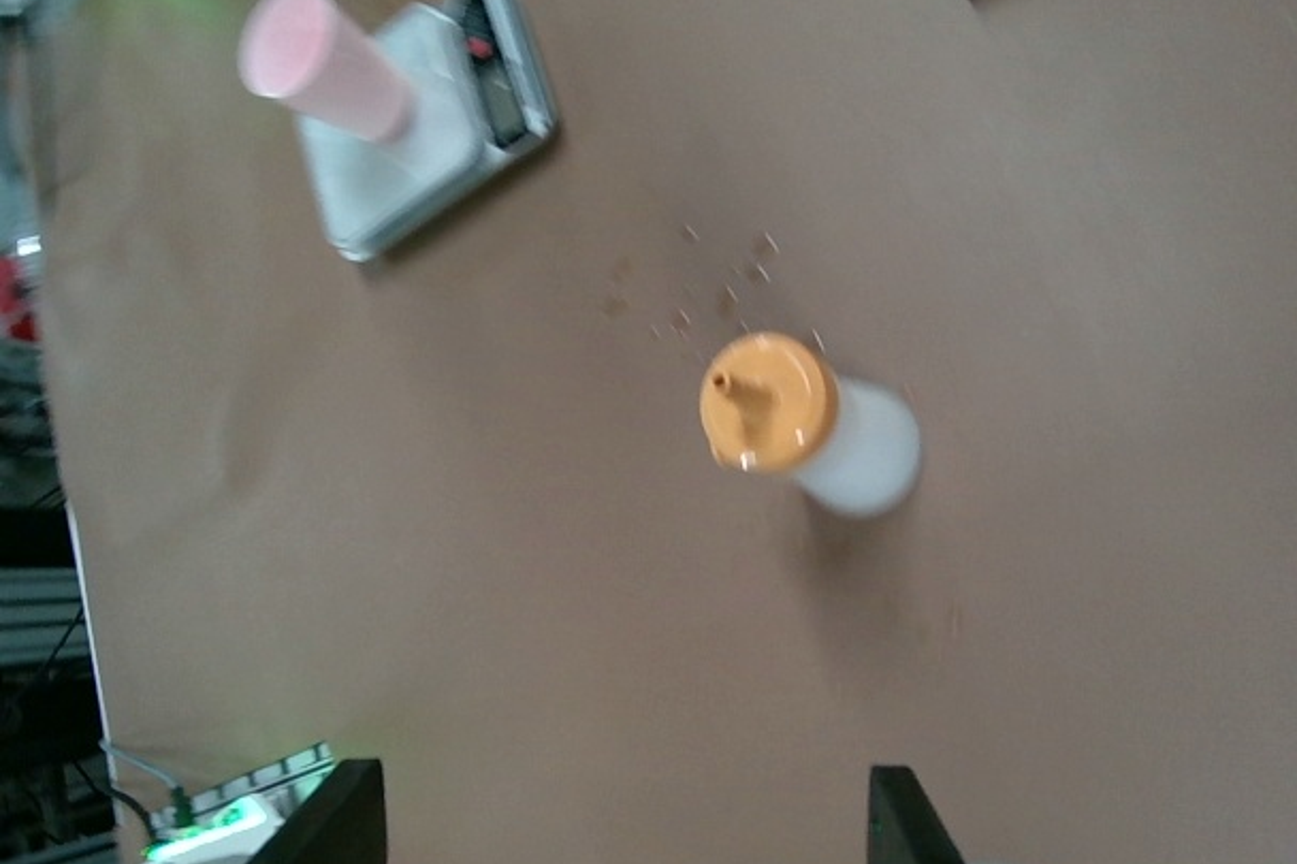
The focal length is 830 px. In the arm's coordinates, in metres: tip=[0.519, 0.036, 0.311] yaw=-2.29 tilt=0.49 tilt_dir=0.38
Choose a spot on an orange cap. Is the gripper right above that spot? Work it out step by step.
Orange cap: at (771, 393)
Going straight down, the gripper lands at: (913, 640)
Error right in the image ~ -0.021 m
Error up in the image ~ 0.108 m
Image right, in the arm's axes = (cos(yaw), sin(yaw)) = (cos(-2.29), sin(-2.29)) = (-0.659, -0.752)
Image up, in the arm's axes = (-sin(yaw), cos(yaw)) = (0.752, -0.659)
Move = error right * image right + error up * image up = -0.021 * (-0.659, -0.752) + 0.108 * (0.752, -0.659) = (0.095, -0.055) m
New position = tip + move = (0.519, 0.036) + (0.095, -0.055) = (0.614, -0.019) m
Distance to move = sqrt(0.095**2 + (-0.055)**2) = 0.110 m
Lined up (within 0.02 m)? 0.110 >= 0.02, so no
